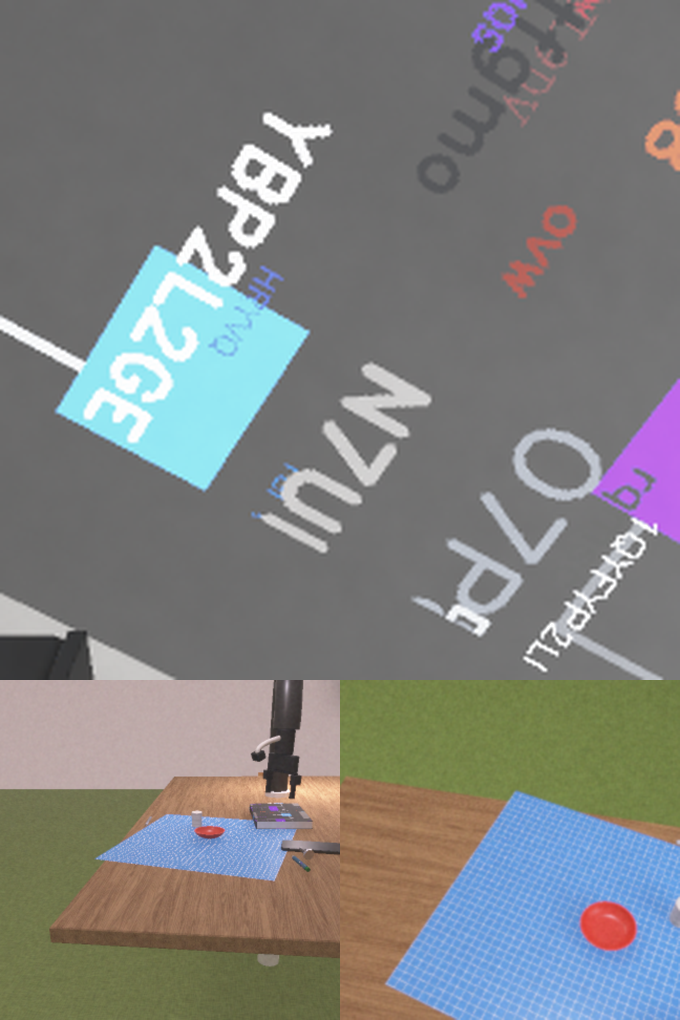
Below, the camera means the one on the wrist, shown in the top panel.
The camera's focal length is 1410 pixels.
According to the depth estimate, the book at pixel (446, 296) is 17.5 cm from the camera.
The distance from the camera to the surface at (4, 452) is 18.9 cm.
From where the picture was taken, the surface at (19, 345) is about 18.2 cm away.
